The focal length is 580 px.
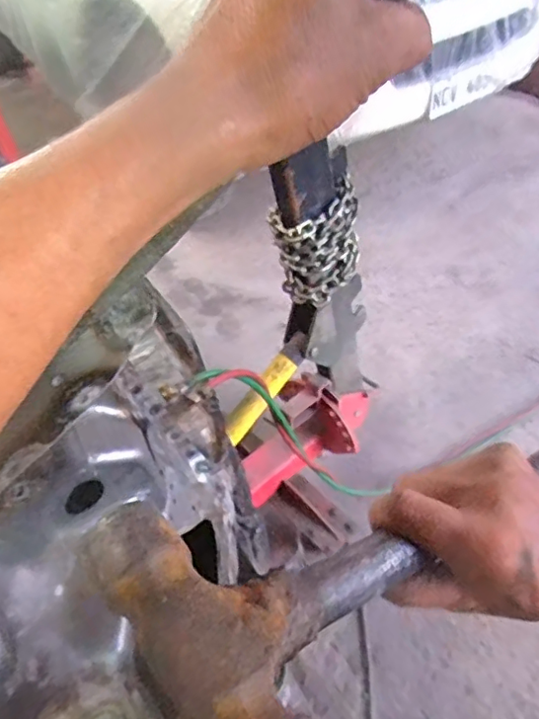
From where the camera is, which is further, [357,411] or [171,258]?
[171,258]

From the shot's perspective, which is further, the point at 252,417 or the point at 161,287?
the point at 161,287

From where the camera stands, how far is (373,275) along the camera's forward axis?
2.235 m

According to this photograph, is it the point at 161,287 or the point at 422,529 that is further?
the point at 161,287

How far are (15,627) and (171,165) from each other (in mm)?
373

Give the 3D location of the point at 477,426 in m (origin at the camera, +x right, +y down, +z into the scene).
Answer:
(0.654, 0.210, 1.810)

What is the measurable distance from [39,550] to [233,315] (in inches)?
65.99

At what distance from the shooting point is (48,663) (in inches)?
16.23

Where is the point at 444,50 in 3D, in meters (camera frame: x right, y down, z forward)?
(0.578, -1.017, 1.895)

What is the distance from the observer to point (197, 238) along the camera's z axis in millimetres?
2393

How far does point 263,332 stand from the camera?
209.6 cm

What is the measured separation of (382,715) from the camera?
1240 millimetres

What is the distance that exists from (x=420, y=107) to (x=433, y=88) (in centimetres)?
7.3

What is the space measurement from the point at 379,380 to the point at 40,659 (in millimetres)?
1612

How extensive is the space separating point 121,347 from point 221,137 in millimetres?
210

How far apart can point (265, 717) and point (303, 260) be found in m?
1.032

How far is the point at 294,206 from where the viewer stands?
43.43 inches

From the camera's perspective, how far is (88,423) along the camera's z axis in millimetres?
471

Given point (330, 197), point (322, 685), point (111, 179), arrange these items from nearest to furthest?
point (111, 179)
point (330, 197)
point (322, 685)

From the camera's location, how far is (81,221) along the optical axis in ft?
0.522

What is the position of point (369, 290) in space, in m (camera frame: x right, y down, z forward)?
(0.385, -0.264, 2.209)

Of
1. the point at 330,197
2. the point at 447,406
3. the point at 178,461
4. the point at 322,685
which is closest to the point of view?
the point at 178,461

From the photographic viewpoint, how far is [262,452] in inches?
58.78
